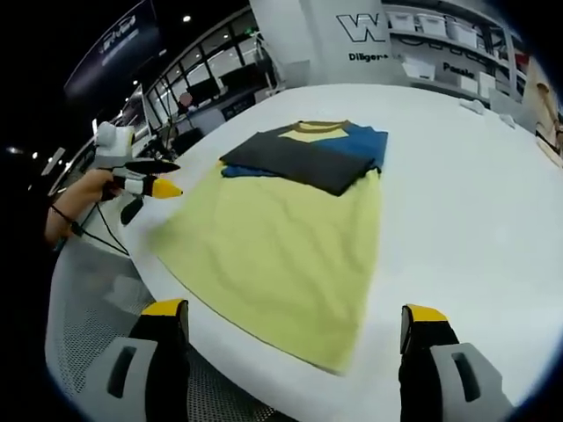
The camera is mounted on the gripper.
Please tell me the depth of the spot at pixel (244, 250) as seen from the camera. Give it in cm. Use a full sentence.
Answer: The spot at pixel (244, 250) lies at roughly 21.0 centimetres from the camera.
Seen from the camera, which is farther off, the spot at pixel (154, 111) or the spot at pixel (177, 234)? Use a full sentence.
Answer: Looking at the spot at pixel (154, 111) and the spot at pixel (177, 234), the one further back is the spot at pixel (154, 111).
between the spot at pixel (274, 83) and the spot at pixel (309, 152) which is further from camera
Use a full sentence.
Answer: Of the spot at pixel (274, 83) and the spot at pixel (309, 152), the camera is farther from the spot at pixel (274, 83).
Which is closest to the camera between the spot at pixel (386, 186) and the spot at pixel (314, 127)? Use a full sentence.
Answer: Comparing the spot at pixel (386, 186) and the spot at pixel (314, 127), the smaller distance from the camera belongs to the spot at pixel (386, 186).
